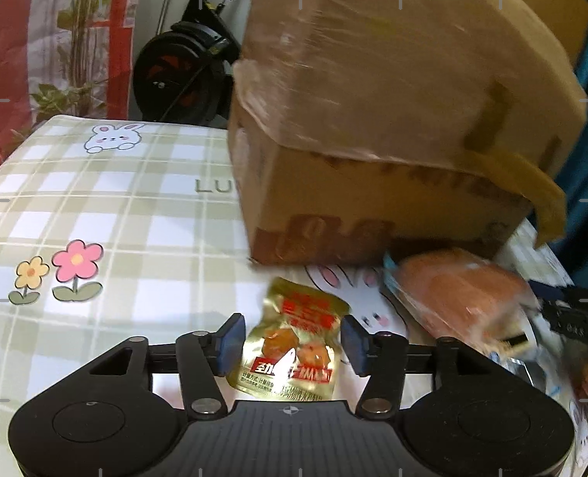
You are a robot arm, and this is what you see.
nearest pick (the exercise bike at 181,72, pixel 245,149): Pixel 245,149
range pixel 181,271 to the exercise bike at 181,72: 109.0 centimeters
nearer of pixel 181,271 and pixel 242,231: Pixel 181,271
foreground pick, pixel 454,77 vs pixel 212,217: Pixel 454,77
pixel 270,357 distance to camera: 16.3 centimeters
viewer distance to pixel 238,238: 22.5 centimeters
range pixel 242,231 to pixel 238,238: 0.9 centimeters
